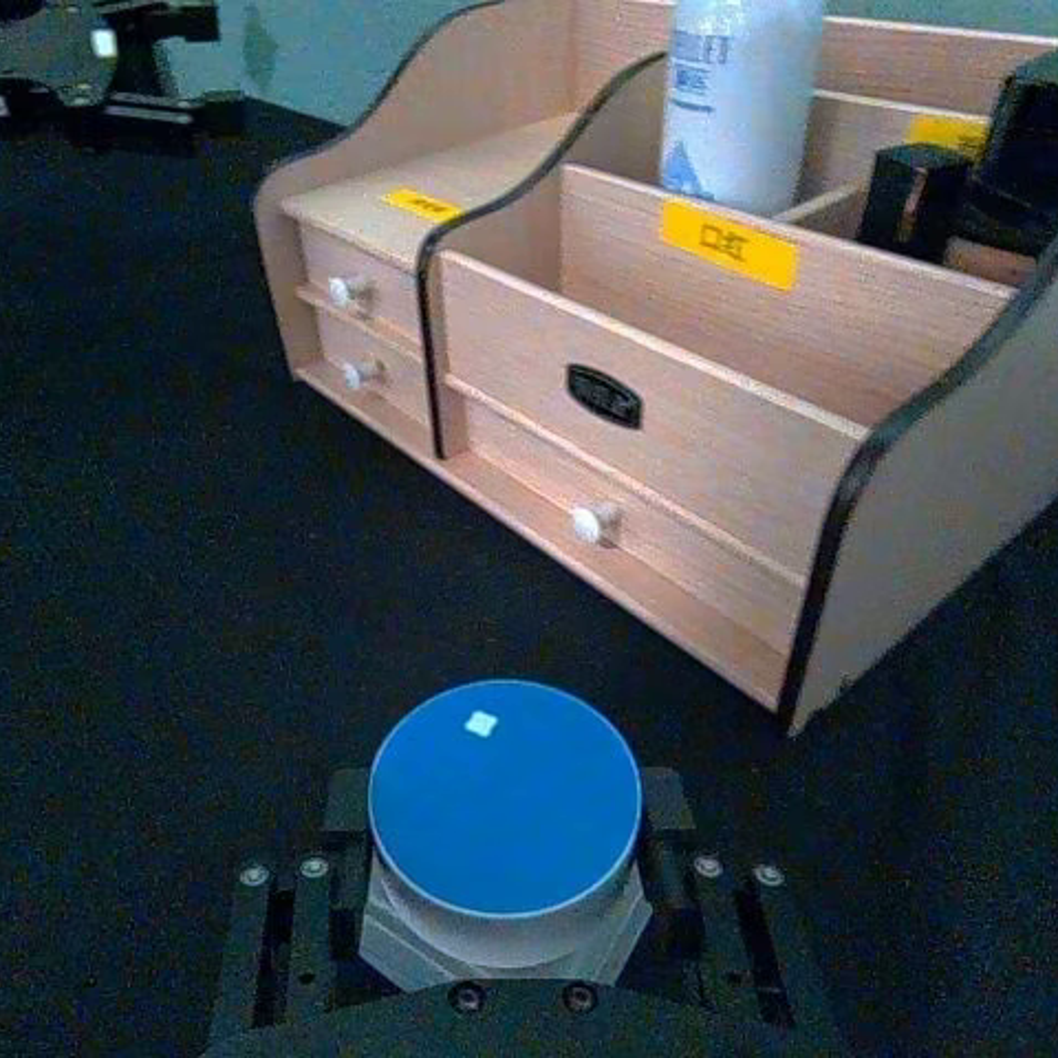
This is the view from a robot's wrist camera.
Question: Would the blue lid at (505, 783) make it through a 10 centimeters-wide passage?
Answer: yes

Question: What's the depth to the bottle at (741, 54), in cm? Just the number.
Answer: 25

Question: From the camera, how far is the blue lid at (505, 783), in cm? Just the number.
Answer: 15

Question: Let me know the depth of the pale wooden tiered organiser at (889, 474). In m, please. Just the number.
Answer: 0.19

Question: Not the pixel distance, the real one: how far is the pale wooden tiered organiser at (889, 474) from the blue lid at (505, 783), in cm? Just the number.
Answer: 11

